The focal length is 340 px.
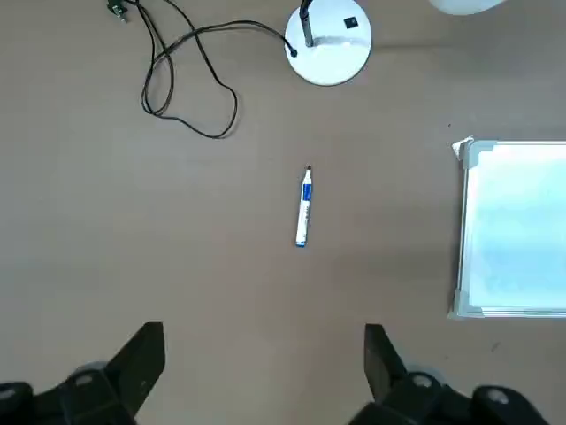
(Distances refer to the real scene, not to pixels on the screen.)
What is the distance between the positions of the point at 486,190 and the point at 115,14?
0.687 m

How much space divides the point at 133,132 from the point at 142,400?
0.559 m

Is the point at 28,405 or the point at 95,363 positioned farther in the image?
the point at 95,363

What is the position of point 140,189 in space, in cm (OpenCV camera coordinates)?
(-25.3, -5.0, 59.9)

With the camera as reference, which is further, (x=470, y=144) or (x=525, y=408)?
(x=470, y=144)

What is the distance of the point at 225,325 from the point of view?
2.018ft

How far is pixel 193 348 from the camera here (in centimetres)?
62.2

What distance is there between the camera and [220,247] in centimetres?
60.2

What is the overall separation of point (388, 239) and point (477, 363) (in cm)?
27.3

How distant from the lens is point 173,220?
602 mm

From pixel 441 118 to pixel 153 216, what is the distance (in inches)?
20.37

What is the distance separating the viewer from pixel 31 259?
0.621 metres

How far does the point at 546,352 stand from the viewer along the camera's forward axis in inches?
23.33

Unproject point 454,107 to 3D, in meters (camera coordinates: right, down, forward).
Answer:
(0.278, -0.180, 0.560)

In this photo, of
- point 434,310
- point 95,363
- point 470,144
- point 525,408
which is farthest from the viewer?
point 95,363

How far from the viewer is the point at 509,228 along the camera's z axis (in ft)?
1.864

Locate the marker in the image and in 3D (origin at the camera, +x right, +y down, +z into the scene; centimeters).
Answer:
[303,204], at (3.2, -2.1, 57.7)

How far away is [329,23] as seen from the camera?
21.30 inches
